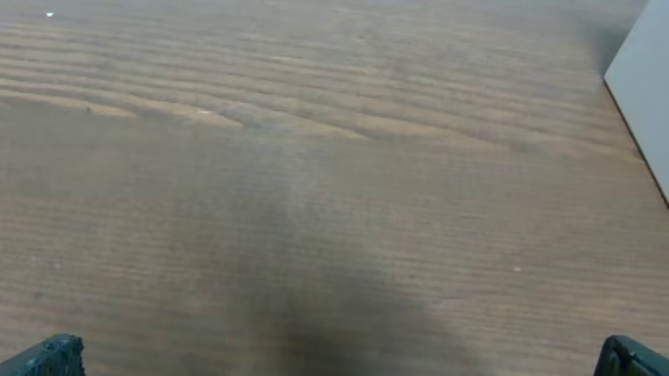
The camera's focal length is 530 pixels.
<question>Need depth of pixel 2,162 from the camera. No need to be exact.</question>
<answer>275 mm</answer>
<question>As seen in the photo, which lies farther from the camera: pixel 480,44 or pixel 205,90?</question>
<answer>pixel 480,44</answer>
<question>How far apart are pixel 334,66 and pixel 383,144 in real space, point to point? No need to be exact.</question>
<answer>77 mm</answer>
